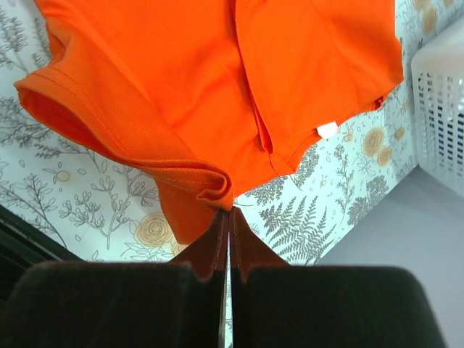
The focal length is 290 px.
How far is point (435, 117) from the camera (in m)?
0.36
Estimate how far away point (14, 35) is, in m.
0.18
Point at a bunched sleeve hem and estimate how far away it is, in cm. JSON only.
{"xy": [210, 185], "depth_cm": 14.7}
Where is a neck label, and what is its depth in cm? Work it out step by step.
Location: (328, 130)
Edge pixels: (318, 134), (338, 127)
Size in pixels = √((338 − 318)² + (134 − 127)²) = 21 px
True size ≈ 2.5 cm
Depth = focal length × true size ÷ size in pixels = 290 × 2.5 ÷ 21 = 34.5 cm
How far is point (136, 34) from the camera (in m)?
0.21
